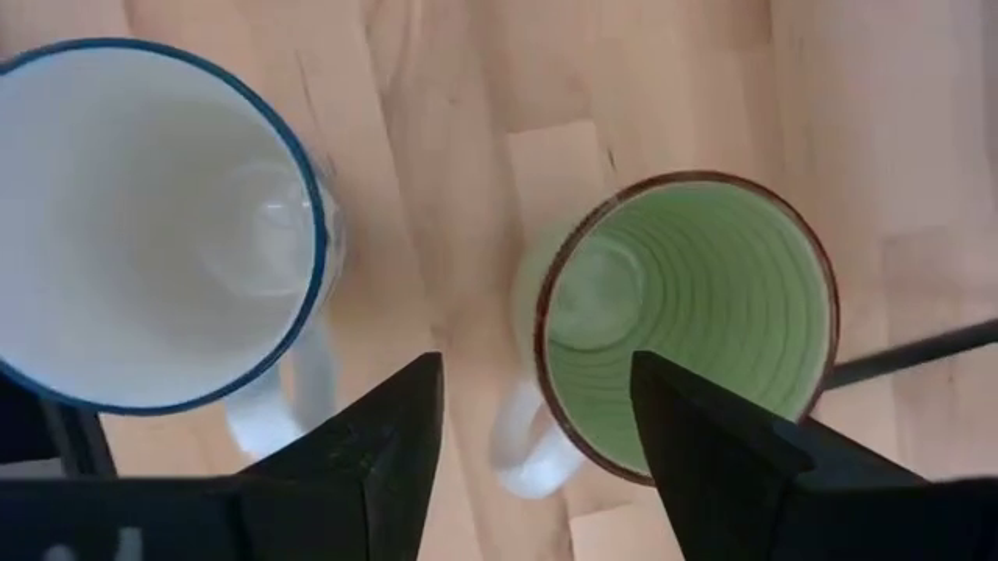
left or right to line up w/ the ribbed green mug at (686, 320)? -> right
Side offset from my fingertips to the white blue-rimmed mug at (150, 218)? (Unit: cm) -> left 12.8 cm
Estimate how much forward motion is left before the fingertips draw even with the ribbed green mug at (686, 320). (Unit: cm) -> 9.0 cm
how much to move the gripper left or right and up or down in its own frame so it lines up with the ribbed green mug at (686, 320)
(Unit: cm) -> right 6.6 cm and down 2.9 cm
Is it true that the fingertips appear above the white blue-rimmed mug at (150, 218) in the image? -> nope
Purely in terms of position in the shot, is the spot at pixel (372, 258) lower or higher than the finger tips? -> higher
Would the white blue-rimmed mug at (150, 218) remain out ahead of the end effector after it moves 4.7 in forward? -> nope
